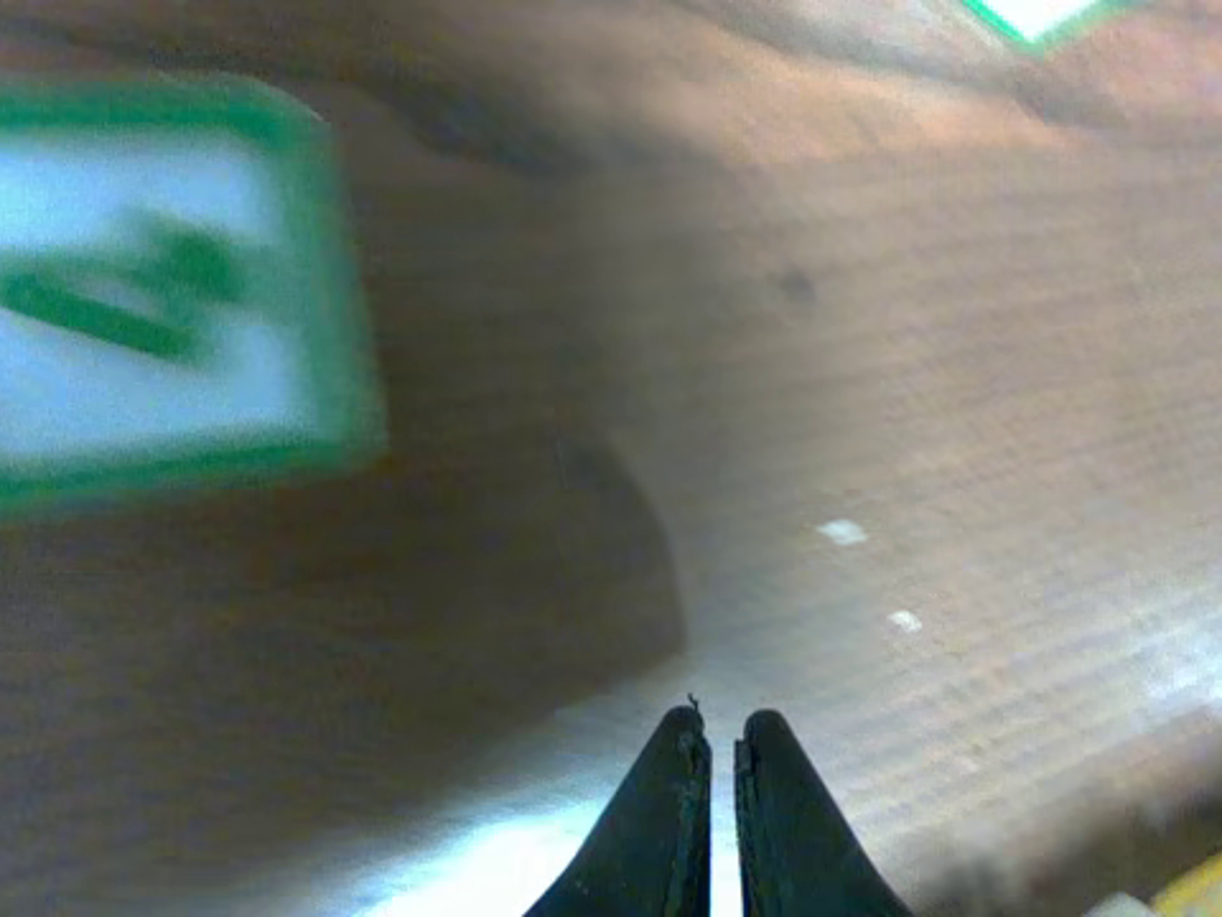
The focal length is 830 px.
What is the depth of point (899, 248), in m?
0.123
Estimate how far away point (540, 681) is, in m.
0.105
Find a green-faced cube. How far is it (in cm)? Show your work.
Position in the image: (138, 357)
Opposite edges: (132, 86), (143, 491)
Apparent span = √((143 - 132)² + (491 - 86)²) = 405 px
True span ≈ 3.0 cm
Distance = focal length · true span / apparent span = 830 · 3.0 / 405 = 6.1 cm
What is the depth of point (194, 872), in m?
0.091
